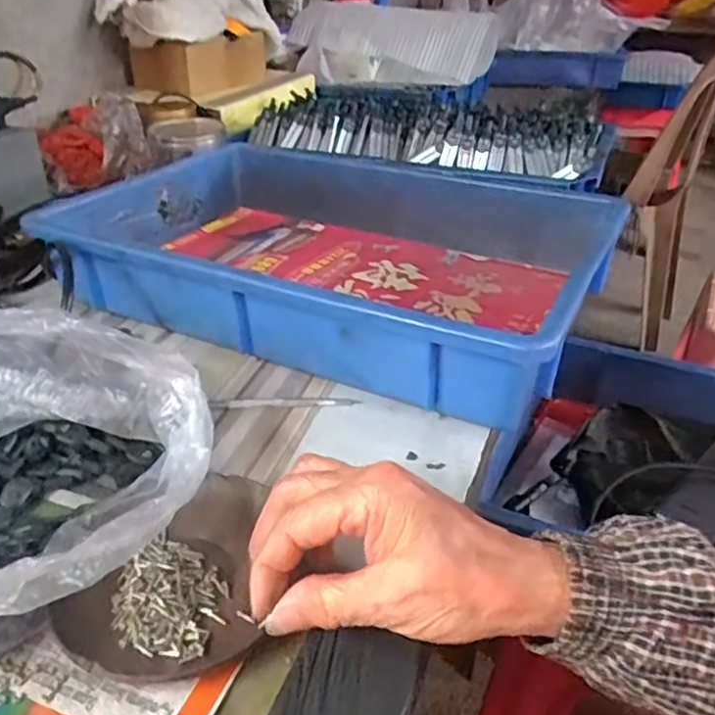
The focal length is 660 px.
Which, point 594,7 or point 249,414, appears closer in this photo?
point 249,414

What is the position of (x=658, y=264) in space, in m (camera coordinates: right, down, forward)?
(0.761, -0.234, 1.663)

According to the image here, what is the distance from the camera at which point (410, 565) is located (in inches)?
10.12

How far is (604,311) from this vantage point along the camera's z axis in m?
2.079

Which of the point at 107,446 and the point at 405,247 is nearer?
the point at 107,446

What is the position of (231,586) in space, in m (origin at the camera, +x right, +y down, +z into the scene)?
(-0.059, 0.108, 0.310)

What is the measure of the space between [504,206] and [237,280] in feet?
0.967

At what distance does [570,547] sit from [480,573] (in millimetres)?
47

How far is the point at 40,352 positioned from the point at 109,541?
13.7cm

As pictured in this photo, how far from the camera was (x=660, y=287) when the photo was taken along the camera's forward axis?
1704mm

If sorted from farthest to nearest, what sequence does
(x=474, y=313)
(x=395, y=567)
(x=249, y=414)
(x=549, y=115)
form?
(x=549, y=115) > (x=474, y=313) > (x=249, y=414) > (x=395, y=567)

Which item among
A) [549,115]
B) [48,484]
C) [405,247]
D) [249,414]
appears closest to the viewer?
[48,484]

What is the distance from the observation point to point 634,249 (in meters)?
1.989

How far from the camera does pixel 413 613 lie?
25.6 cm

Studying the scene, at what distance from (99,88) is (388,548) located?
823 millimetres

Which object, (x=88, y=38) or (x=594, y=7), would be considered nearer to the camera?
(x=88, y=38)

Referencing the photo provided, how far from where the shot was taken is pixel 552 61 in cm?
146.3

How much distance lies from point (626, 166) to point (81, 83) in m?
1.229

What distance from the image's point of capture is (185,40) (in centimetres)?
81.6

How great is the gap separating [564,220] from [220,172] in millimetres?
371

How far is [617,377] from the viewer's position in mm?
674

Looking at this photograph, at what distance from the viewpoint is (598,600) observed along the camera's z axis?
0.265m

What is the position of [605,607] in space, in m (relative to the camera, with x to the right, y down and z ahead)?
(0.100, 0.101, 0.266)
